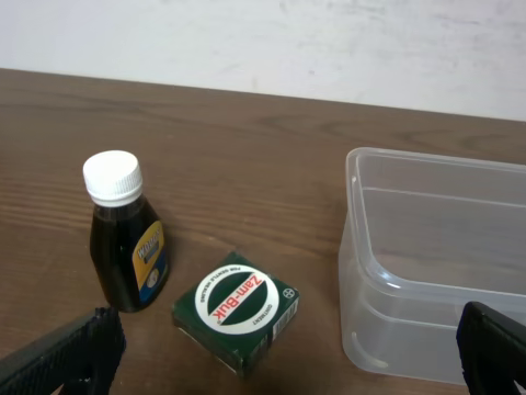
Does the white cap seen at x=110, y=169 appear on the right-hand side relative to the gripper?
no
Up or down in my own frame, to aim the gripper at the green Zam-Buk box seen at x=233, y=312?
down
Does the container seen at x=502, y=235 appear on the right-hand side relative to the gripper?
yes
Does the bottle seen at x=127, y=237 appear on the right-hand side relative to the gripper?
no
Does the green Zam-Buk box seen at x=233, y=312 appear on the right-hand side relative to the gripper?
no
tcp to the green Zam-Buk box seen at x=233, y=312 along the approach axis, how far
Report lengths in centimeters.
10.4 cm
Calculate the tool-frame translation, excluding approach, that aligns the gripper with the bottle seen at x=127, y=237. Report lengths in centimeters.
left by 9.3 cm; down by 4.4 cm
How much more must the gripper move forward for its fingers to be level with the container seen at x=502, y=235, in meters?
0.198 m
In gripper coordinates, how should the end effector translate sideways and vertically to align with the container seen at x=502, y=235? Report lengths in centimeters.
right by 19.7 cm; down by 9.6 cm
